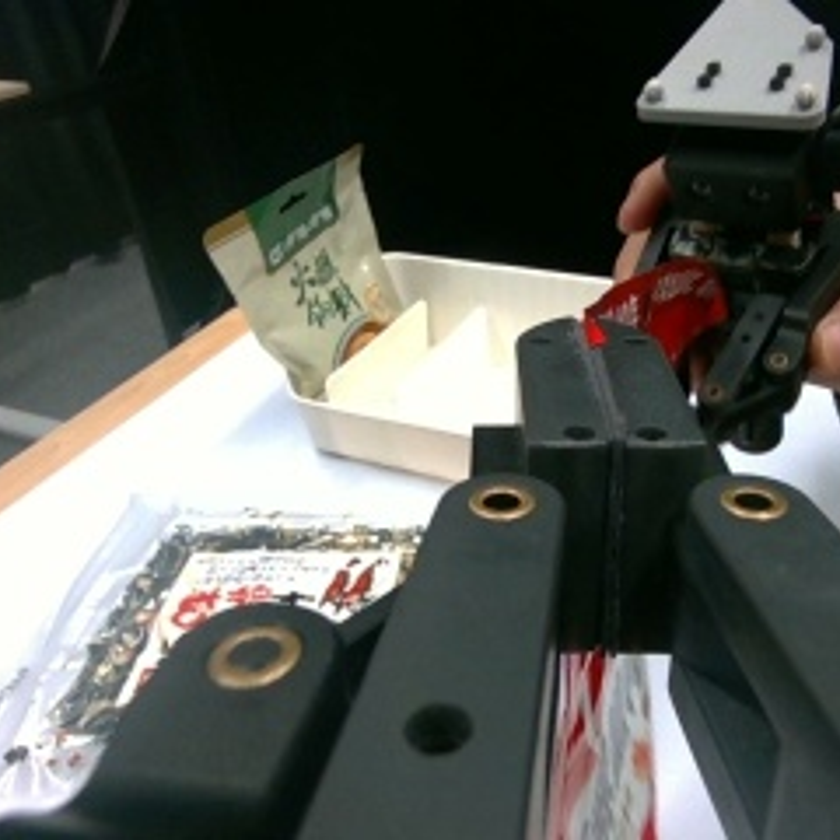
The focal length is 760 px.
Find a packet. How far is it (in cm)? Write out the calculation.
Pixel: (292, 250)
Endpoints: (280, 191), (365, 340)
Size in the image = sqrt((365 - 280)**2 + (340 - 191)**2) = 172 px
Physical size ~ 11.7 cm
Depth = focal length * physical size / size in the image = 760 * 11.7 / 172 = 51.7 cm
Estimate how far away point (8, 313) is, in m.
2.28
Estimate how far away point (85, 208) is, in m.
2.47
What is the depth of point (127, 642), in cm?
37.7
